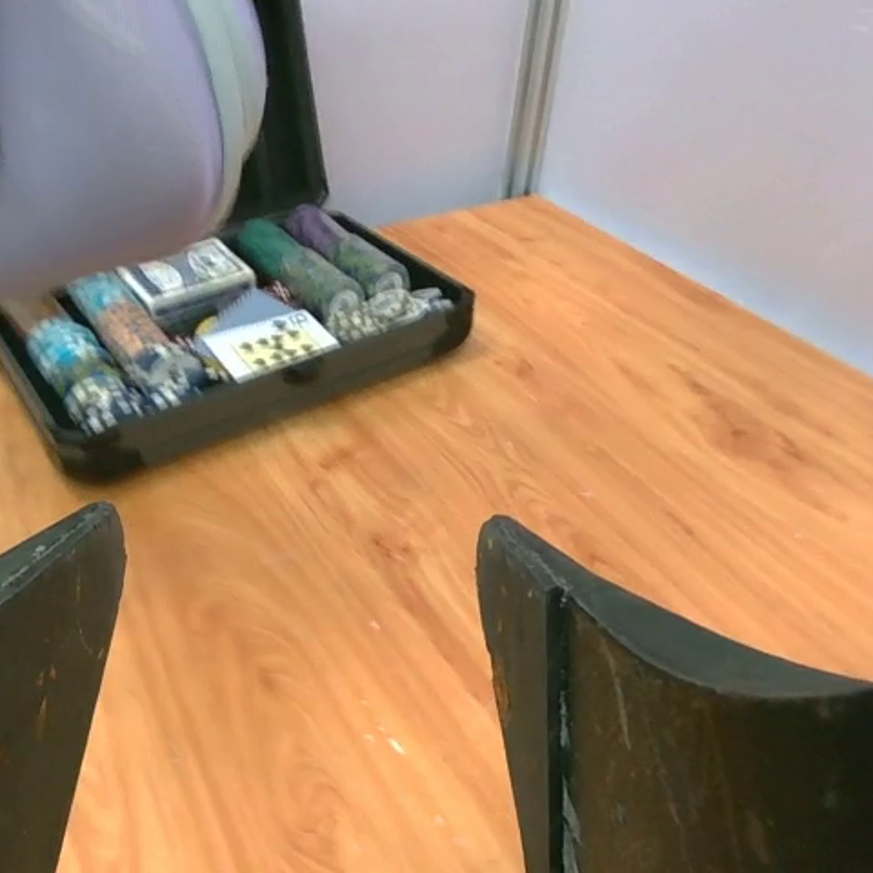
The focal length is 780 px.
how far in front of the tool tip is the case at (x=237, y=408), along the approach 26.3 centimeters
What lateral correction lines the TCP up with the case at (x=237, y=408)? Left 5.6 centimeters
